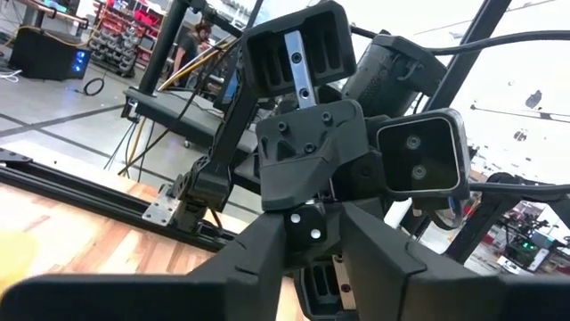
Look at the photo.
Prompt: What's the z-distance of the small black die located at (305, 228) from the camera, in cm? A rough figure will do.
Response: Approximately 10 centimeters.

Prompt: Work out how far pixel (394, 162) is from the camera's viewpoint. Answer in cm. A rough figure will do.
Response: Approximately 18 centimeters.

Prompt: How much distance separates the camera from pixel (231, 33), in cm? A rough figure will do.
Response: Approximately 108 centimeters.

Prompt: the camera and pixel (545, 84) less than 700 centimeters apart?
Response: Yep.

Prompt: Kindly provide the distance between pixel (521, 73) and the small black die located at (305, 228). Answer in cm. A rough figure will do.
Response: Approximately 442 centimeters.

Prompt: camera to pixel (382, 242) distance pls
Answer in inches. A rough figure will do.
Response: Approximately 3 inches.

